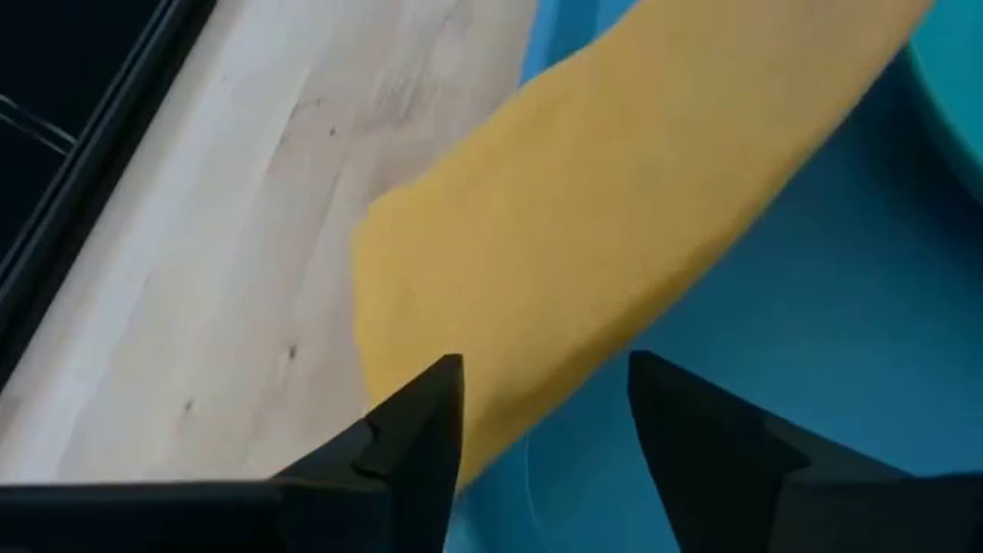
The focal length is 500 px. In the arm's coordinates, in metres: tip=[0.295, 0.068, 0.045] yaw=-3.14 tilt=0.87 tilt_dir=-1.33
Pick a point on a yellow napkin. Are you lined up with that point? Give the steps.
Yellow napkin: pixel (530, 252)
Where the gripper would land if lowered straight down: (553, 385)
Gap right in the image ≈ -0.003 m
Gap up in the image ≈ 0.035 m
Image right, in the arm's axes = (cos(yaw), sin(yaw)) = (cos(-3.14), sin(-3.14)) = (-1.000, -0.002)
Image up, in the arm's axes = (-sin(yaw), cos(yaw)) = (0.002, -1.000)
Move = gap right × image right + gap up × image up = -0.003 × (-1.000, -0.002) + 0.035 × (0.002, -1.000) = (0.003, -0.035) m
New position = tip + move = (0.295, 0.068) + (0.003, -0.035) = (0.298, 0.033) m
Length of the move = √(0.003² + (-0.035)²) = 0.035 m
Lined up (within 0.02 m)? 0.035 ≥ 0.02, so no
